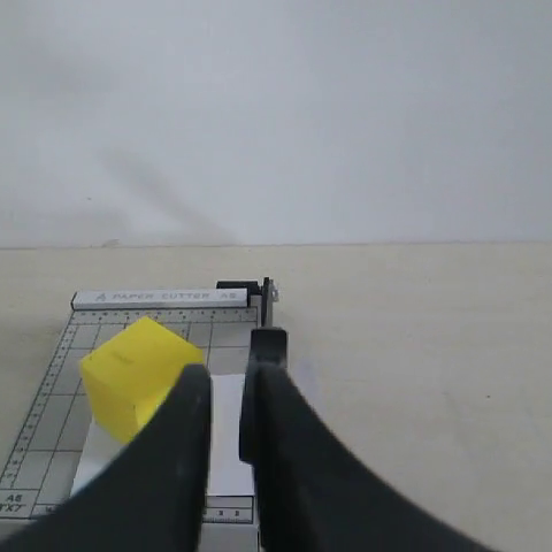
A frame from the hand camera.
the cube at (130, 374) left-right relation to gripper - left
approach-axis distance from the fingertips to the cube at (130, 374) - 22.4 cm
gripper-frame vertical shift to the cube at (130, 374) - 13.2 cm down
